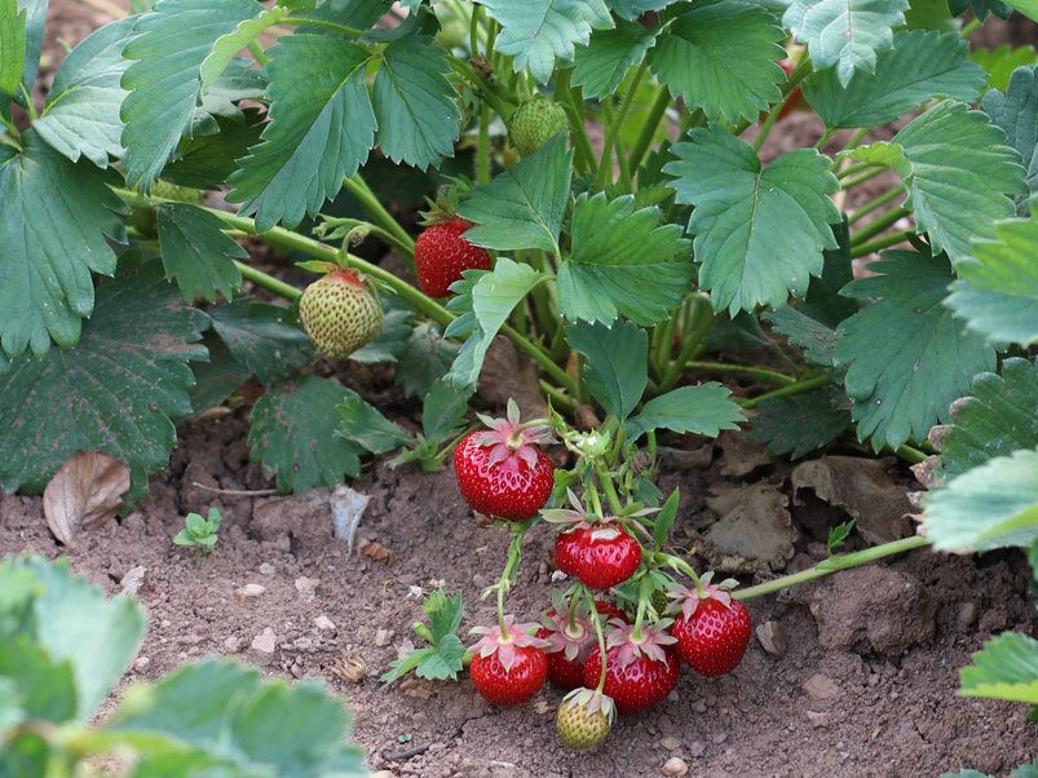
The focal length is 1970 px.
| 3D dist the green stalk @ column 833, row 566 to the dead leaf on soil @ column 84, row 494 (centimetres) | 25 |
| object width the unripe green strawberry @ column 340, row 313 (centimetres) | 3 |
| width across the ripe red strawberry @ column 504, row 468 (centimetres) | 3 |
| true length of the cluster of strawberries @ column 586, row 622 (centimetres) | 10 |
